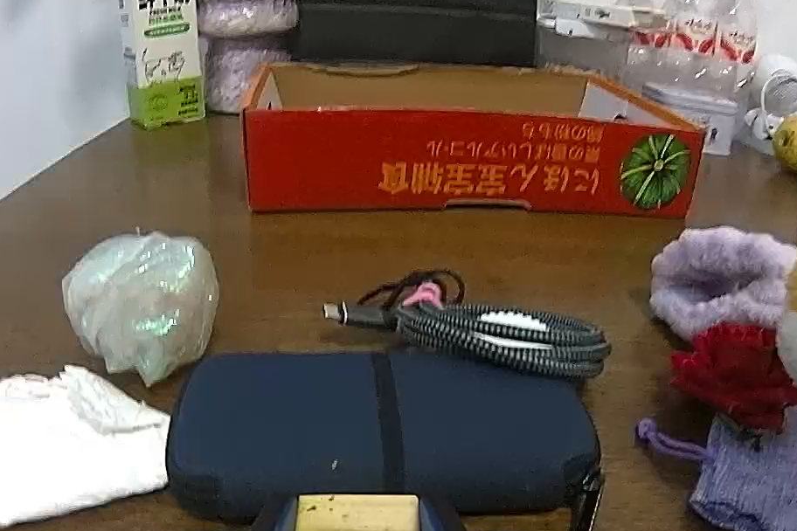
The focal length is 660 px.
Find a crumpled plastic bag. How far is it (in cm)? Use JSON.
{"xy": [142, 306], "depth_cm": 23.6}
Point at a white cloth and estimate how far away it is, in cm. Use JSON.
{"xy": [31, 450], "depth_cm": 21.0}
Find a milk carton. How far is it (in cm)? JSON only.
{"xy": [160, 31], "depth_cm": 61.6}
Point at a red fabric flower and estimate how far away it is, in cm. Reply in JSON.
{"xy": [735, 380], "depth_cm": 22.5}
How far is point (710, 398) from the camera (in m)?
0.23
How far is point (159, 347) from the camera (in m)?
0.24
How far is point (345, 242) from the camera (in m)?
0.39
